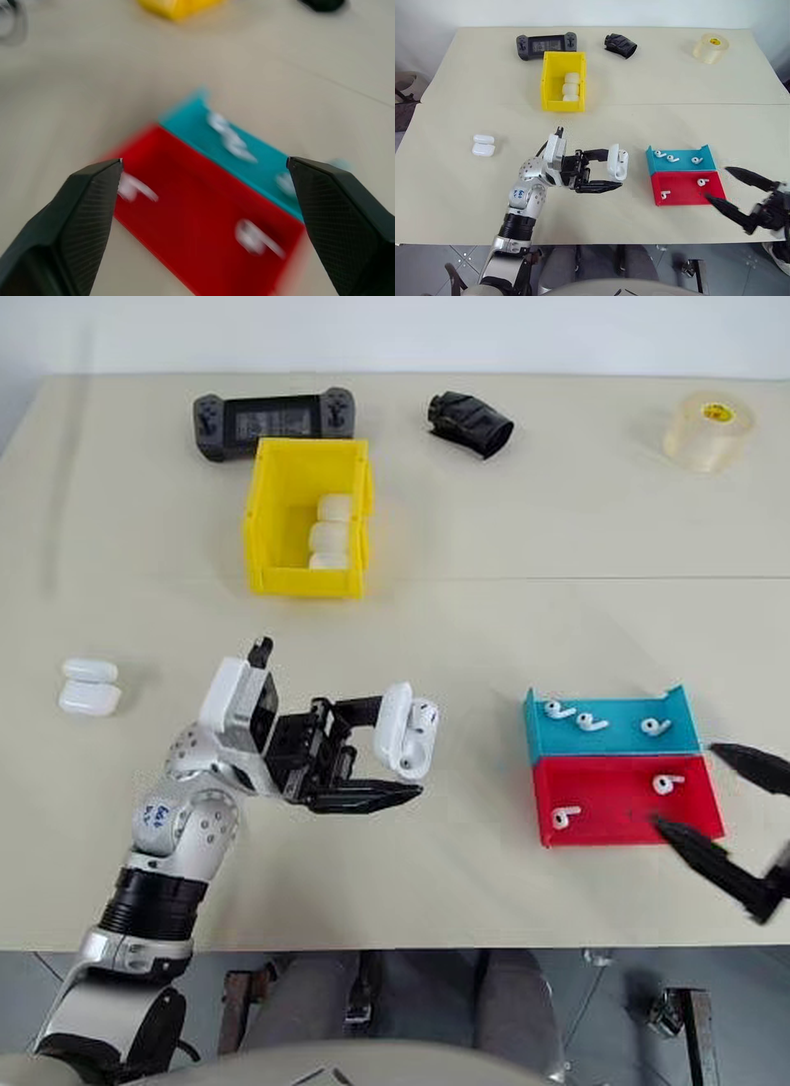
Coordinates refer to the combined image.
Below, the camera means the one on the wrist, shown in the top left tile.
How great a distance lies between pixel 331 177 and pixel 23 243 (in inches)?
3.31

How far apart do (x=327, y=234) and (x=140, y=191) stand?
0.179m

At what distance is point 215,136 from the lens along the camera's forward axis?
27.0cm

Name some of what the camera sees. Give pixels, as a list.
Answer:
- tray (203, 216)

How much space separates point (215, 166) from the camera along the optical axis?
222 millimetres

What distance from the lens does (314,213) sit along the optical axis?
0.082 metres

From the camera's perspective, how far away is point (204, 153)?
22.6cm

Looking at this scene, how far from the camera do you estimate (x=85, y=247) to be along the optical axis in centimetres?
6.6

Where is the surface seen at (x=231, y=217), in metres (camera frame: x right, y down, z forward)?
(0.034, 0.063, 0.219)

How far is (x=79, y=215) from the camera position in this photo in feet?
0.207

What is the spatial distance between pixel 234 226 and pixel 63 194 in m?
0.172

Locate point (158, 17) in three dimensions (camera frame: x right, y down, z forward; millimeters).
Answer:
(-67, -243, 451)

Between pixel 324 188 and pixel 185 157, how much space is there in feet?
0.569

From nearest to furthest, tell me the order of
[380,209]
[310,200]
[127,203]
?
[380,209]
[310,200]
[127,203]

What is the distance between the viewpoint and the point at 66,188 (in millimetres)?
70

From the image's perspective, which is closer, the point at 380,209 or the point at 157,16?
the point at 380,209

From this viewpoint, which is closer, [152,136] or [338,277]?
[338,277]

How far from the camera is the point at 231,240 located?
204mm
